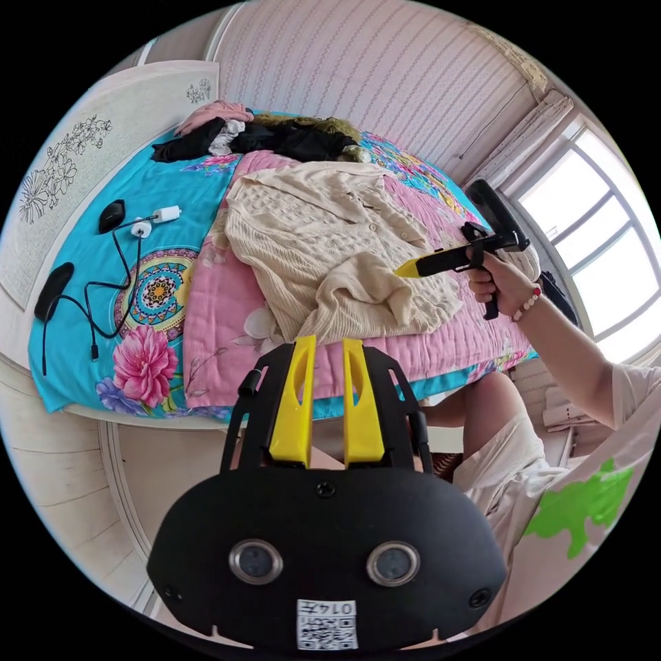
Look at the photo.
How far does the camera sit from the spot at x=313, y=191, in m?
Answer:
Maybe 0.443 m.
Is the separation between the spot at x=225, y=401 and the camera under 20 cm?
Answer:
No
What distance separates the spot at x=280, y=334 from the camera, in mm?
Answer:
Looks like 291 mm.
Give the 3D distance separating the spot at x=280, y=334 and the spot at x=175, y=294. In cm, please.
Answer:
Just about 19.9 cm.
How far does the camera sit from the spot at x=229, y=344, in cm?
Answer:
Estimated at 26.2 cm.
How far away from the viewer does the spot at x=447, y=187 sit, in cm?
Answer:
Its depth is about 115.5 cm.
